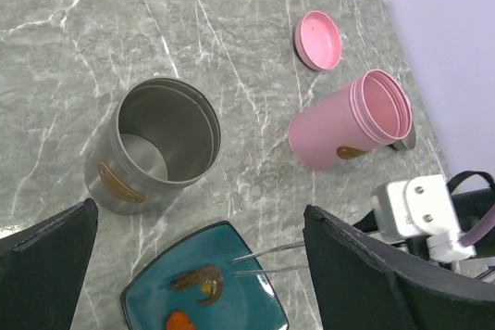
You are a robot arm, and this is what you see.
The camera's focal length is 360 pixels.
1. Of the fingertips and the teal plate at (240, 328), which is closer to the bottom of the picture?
The teal plate at (240, 328).
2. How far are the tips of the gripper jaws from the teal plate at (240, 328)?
Roughly 36.2 cm.
